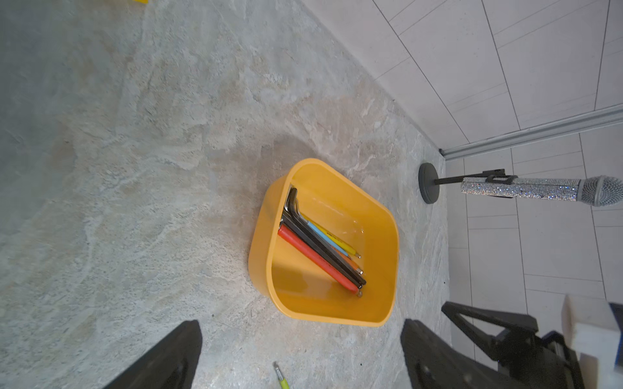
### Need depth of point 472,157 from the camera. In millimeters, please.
approximately 722 millimetres

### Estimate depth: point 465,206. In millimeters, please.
approximately 711 millimetres

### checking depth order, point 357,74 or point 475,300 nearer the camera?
point 357,74

